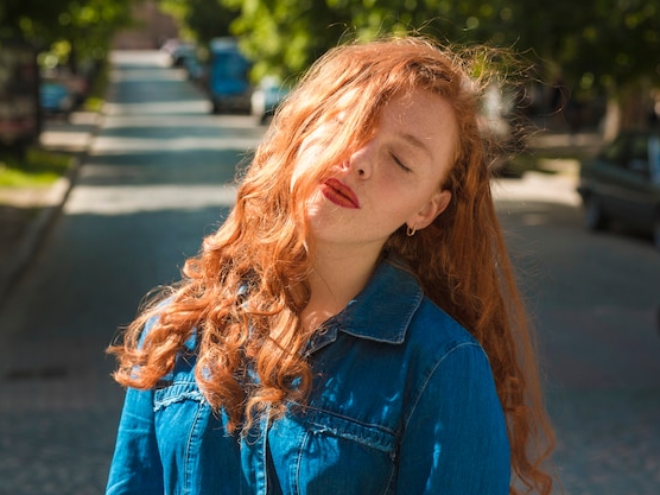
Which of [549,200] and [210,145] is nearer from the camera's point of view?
[549,200]

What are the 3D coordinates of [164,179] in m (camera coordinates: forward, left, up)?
(22.45, 3.17, 1.29)

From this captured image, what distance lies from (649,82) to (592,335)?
1083 cm

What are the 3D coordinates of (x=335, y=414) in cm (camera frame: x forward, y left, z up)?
(177, -1, -25)

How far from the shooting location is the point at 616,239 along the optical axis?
15.7 metres

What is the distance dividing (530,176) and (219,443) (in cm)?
2219

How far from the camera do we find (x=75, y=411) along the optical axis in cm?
722

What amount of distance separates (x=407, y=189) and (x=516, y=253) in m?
0.63

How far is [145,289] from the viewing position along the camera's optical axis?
11.2 metres

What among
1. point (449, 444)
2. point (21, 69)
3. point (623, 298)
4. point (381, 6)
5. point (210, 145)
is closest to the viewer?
point (449, 444)

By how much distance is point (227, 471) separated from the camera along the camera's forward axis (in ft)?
6.07

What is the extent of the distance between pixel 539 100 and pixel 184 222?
24.2 metres

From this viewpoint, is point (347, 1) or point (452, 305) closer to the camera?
point (452, 305)

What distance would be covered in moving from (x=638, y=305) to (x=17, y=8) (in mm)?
17052

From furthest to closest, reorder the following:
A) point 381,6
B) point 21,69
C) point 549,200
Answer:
point 21,69
point 549,200
point 381,6

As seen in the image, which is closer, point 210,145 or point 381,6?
point 381,6

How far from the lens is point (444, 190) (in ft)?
6.50

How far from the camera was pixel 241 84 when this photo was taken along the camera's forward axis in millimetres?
46274

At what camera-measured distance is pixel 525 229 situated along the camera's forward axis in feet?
53.3

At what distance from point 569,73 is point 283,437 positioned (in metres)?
16.5

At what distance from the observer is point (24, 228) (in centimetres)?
1555

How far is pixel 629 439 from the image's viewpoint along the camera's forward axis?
21.8ft

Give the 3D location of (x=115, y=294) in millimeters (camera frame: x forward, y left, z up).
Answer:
(11082, 2022, -448)
